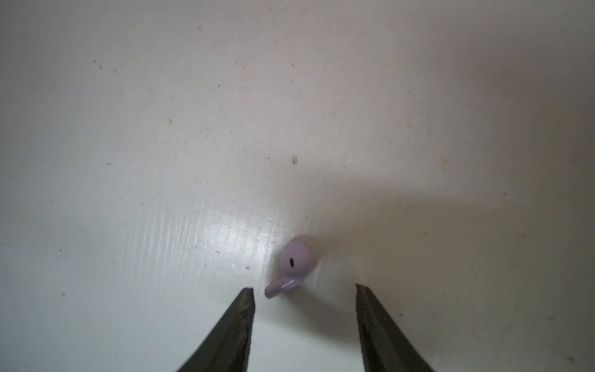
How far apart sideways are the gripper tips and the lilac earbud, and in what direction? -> Left 0.4 cm.
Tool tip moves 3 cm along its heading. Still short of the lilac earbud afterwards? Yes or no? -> No.
